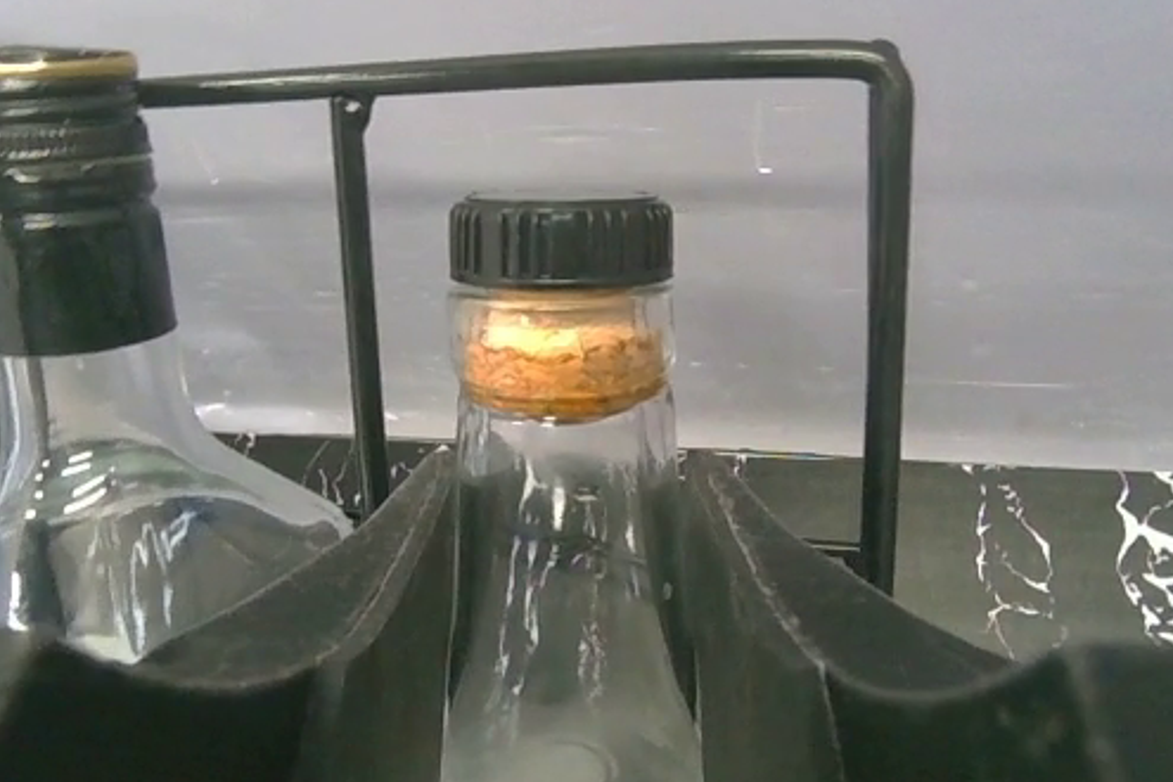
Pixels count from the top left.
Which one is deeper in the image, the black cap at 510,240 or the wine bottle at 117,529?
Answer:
wine bottle
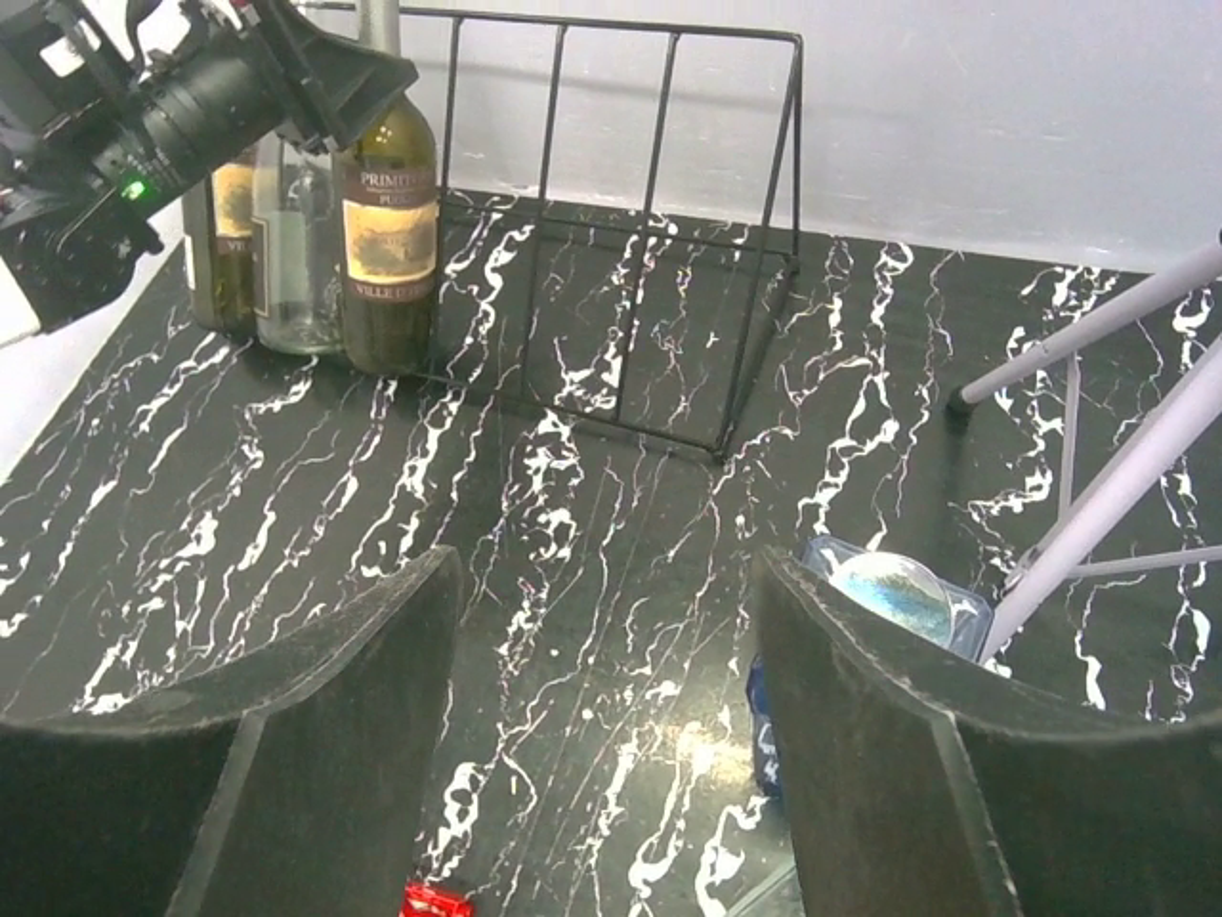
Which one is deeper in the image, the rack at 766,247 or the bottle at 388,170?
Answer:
rack
